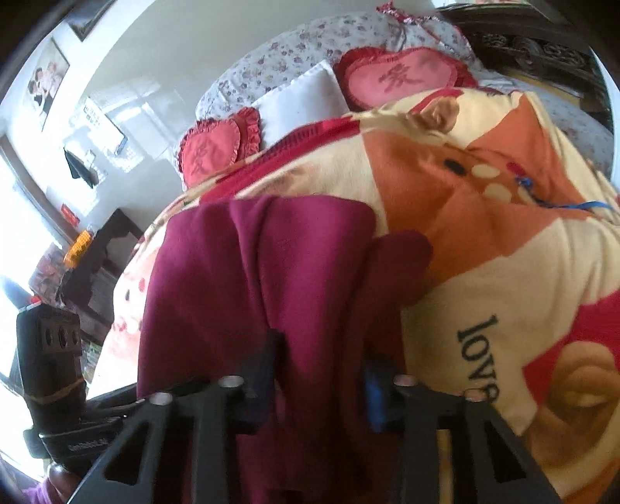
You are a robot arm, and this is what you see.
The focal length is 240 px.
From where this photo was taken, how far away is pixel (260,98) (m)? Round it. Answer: About 0.64 m
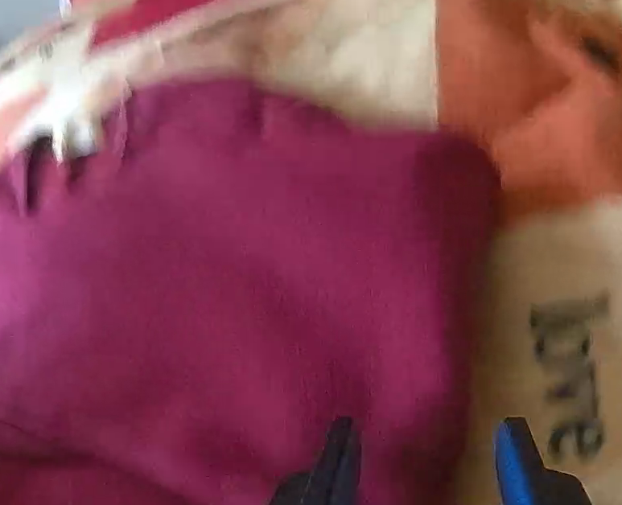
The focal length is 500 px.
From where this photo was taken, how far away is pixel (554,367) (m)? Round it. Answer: About 0.14 m
